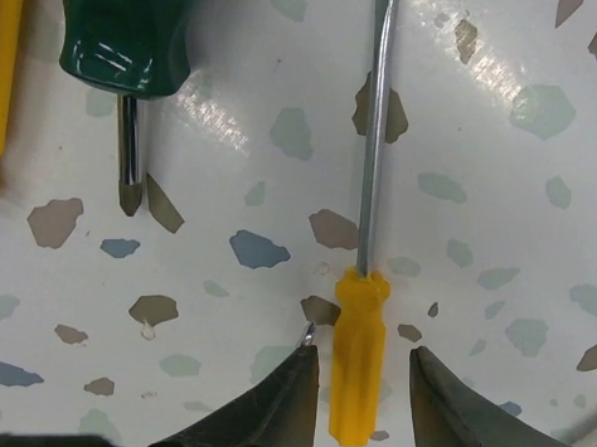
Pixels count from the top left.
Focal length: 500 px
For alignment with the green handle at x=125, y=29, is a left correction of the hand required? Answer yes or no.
yes

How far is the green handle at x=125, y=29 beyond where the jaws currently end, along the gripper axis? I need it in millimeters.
23 mm

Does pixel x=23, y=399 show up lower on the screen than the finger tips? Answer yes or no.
yes

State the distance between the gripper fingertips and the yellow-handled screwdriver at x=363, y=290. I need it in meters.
0.022 m

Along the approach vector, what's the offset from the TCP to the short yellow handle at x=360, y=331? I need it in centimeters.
1.4 cm

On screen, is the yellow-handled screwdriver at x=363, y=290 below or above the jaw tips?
above

